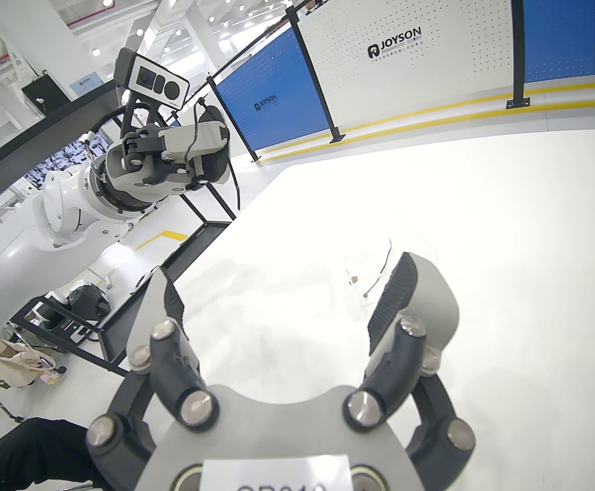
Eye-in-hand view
Q1. whether point x=47, y=218 is farther from the viewer than point x=260, y=71
(yes/no)
A1. no

Q2. Could you estimate how far point x=321, y=221 is from the camera?
A2. 43.1 cm

Q3. Which lies at the greater depth: point x=507, y=96 or point x=402, y=312?
A3. point x=507, y=96

Q4. Is point x=469, y=402 in front of point x=513, y=68, as seen from the camera? (yes/no)
A4. yes

